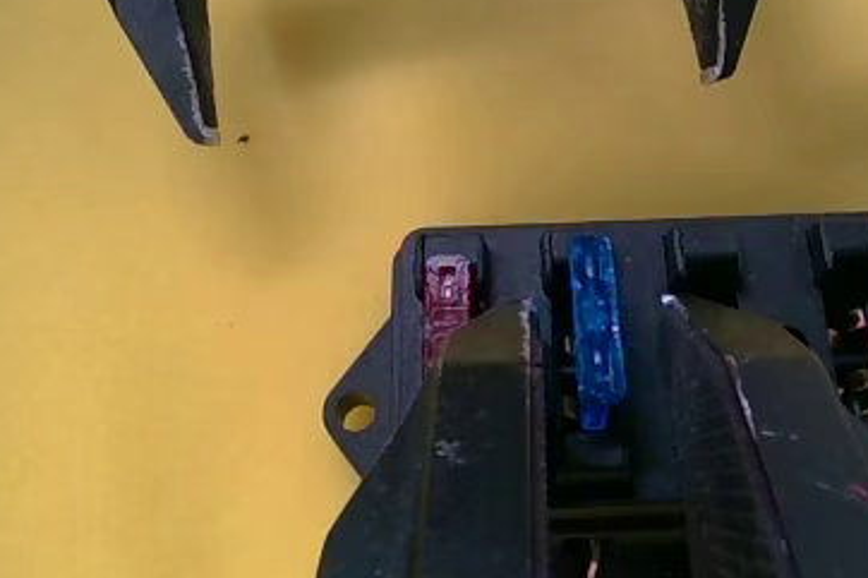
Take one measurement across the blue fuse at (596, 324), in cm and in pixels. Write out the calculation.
Physical size ≈ 2.3 cm
Endpoints: (590, 235), (604, 429)
Size in pixels = √((604 − 590)² + (429 − 235)²) = 195 px
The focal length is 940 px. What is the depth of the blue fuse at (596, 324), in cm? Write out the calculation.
Depth = focal length × physical size ÷ size in pixels = 940 × 2.3 ÷ 195 = 11.1 cm
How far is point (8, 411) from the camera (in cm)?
13.0
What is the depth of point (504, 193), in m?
0.145
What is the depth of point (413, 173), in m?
0.147
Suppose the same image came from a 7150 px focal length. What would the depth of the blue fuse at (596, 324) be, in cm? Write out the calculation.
Depth = focal length × physical size ÷ size in pixels = 7150 × 2.3 ÷ 195 = 84.3 cm
